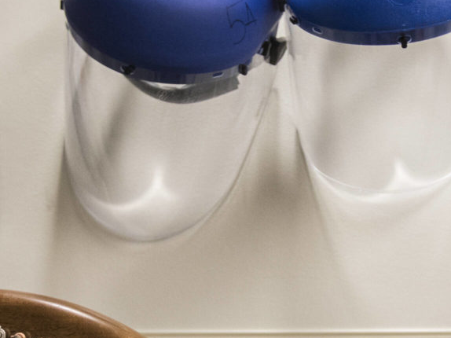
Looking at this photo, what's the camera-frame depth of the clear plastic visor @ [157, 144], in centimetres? roughly 104.8 centimeters
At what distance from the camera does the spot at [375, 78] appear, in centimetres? roughly 101.5 centimeters
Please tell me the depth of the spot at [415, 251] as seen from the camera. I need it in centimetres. roughly 111.2 centimeters
